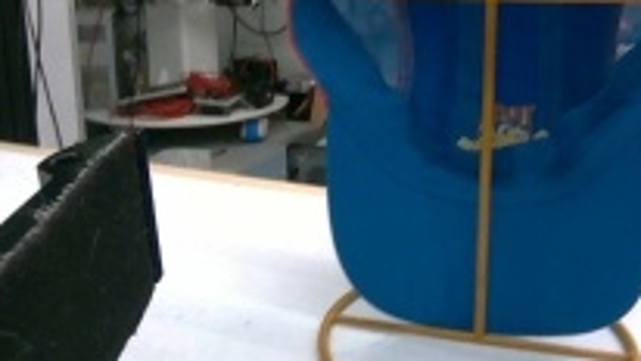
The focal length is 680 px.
<question>How far is point column 486, row 101 to point column 636, row 138? [mm] Digits only.</question>
<answer>66</answer>
<question>quick q: point column 636, row 138 under 200 millimetres from the cam? (Y/N)</question>
<answer>N</answer>
<question>At what distance from the camera does point column 633, row 206 appear? [mm] Digits only.</question>
<answer>291</answer>
<question>Is it the case that point column 104, row 91 lies farther from the camera than point column 542, row 98? (Y/N)</question>
<answer>Y</answer>
<question>What is the direct line distance between point column 633, row 206 and point column 234, row 14? [mm] Digits only.</question>
<answer>3359</answer>
